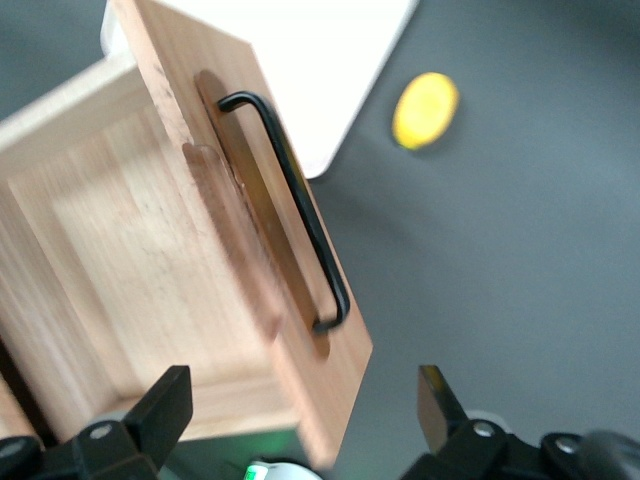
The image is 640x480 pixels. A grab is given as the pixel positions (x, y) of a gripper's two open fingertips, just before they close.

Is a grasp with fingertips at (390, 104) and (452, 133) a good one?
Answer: Yes

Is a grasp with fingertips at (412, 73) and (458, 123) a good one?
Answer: Yes

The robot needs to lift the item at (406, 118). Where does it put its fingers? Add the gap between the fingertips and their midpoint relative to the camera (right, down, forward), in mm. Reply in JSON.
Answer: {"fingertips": [[395, 99], [453, 126]], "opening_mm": 73, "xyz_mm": [115, -148, 445]}

